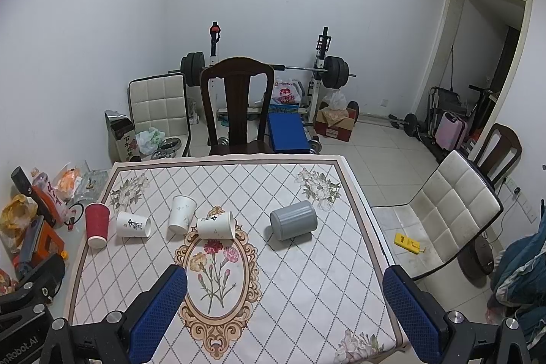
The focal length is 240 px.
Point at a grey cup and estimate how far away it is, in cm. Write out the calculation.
Pixel: (293, 219)
Endpoints: (288, 206), (298, 236)
Span in the image = √((298 − 288)² + (236 − 206)²) = 32 px
Actual span ≈ 8.2 cm
Depth = focal length × actual span ÷ span in the image = 240 × 8.2 ÷ 32 = 61.5 cm
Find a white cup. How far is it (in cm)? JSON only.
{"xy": [133, 224], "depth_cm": 52.8}
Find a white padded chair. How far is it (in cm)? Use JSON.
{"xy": [439, 215], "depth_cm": 98.2}
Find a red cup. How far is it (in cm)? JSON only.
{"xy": [97, 224], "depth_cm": 50.1}
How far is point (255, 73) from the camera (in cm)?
119.3
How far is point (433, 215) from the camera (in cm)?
101.6
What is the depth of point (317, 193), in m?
0.755
